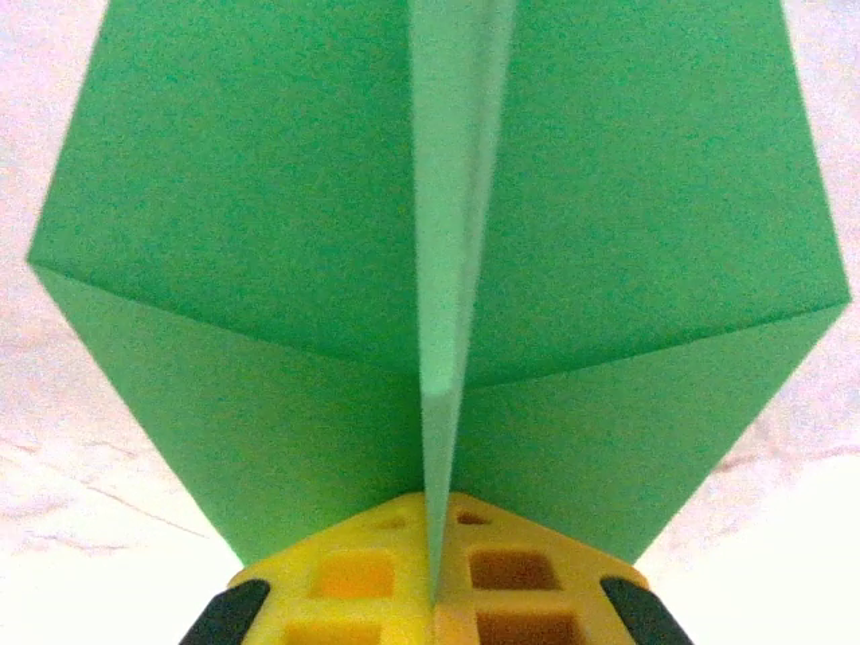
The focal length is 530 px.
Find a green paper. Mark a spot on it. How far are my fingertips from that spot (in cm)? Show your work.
Where the fingertips would meet: pixel (432, 523), depth: about 9.3 cm
Green paper: pixel (329, 215), depth: about 8.4 cm
Ahead = object depth - fingertip depth = 8.4 - 9.3 = -0.9 cm
Right of the fingertips: about -1.6 cm
Down from the fingertips: about -5.2 cm
Distance = sqrt(ahead^2 + right^2 + down^2) = sqrt((-0.9)^2 + (-1.6)^2 + (-5.2)^2) = 5.5 cm
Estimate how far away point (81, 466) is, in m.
0.119
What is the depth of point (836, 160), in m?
0.090
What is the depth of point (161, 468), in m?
0.117
